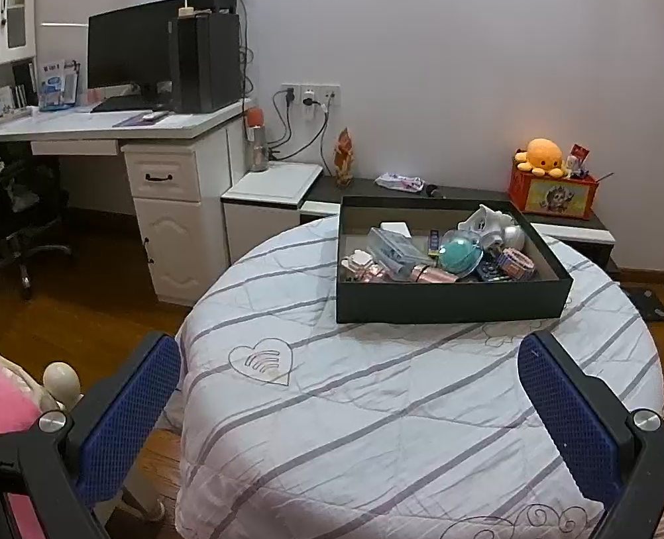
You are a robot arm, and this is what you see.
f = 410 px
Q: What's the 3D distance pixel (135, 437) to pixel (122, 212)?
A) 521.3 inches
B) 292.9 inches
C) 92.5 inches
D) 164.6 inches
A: C)
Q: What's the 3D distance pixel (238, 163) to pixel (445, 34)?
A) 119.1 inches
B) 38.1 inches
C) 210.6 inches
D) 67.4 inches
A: B)
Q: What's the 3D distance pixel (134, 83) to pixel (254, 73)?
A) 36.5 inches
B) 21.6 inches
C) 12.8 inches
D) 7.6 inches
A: B)
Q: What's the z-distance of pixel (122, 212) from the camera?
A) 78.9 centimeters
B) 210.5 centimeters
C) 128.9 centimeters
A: B)
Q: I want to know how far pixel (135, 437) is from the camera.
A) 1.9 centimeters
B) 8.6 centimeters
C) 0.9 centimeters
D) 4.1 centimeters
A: B)
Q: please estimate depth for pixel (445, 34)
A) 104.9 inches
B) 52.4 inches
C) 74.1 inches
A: B)
